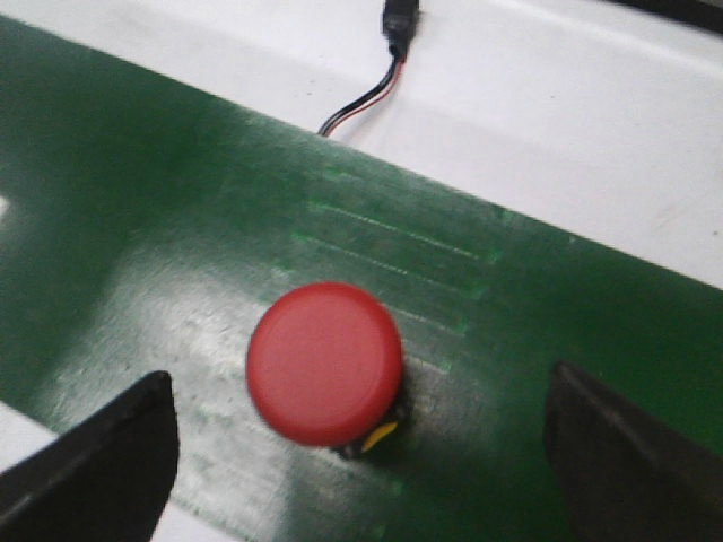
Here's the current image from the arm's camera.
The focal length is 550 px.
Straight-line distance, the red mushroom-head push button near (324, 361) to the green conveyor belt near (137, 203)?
13.8cm
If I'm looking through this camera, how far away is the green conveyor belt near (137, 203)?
23.7cm
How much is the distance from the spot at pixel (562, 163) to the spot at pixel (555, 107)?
3.5cm
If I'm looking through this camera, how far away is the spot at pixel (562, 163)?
30.1cm
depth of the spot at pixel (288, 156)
23.6cm
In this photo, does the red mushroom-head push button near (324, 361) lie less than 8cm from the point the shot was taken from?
no
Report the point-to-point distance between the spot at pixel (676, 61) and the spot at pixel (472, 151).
12.6cm
